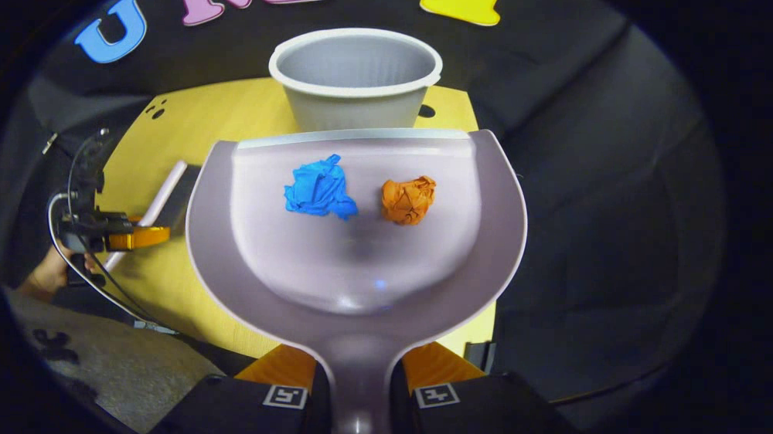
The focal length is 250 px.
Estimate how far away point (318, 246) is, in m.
0.167
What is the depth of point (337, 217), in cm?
17.3
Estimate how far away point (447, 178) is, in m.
0.172
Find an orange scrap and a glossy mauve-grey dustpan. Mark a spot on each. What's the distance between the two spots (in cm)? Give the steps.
Orange scrap: pixel (409, 197), depth ≈ 16.3 cm
Glossy mauve-grey dustpan: pixel (354, 287), depth ≈ 15.6 cm
Gap across the image ≈ 7.7 cm
Depth gap = 16.3 - 15.6 = 0.7 cm
Total distance = √(gap across the image² + depth gap²) = √(7.7² + 0.7²) = 7.7 cm
